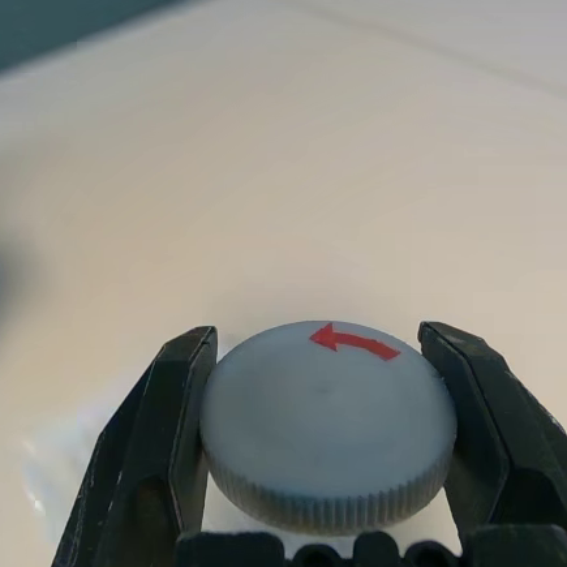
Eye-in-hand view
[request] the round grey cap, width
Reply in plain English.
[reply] That'd be about 0.048 meters.
